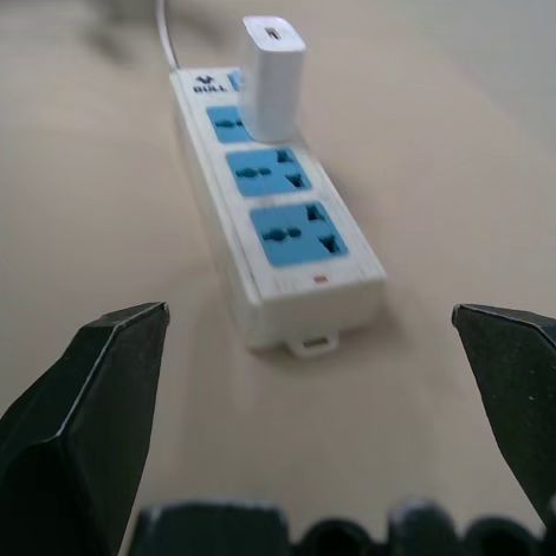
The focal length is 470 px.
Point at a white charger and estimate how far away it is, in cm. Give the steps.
Location: (273, 62)
Edges: (268, 141), (275, 16)
Span in the image = sqrt((275 - 268)^2 + (141 - 16)^2) = 125 px
Real span: about 5.8 cm
Depth = focal length * real span / span in the image = 470 * 5.8 / 125 = 21.8 cm
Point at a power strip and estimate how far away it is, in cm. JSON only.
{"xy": [299, 269], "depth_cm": 18.0}
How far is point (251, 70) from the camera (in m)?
0.214
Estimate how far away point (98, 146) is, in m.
0.269
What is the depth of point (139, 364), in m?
0.083
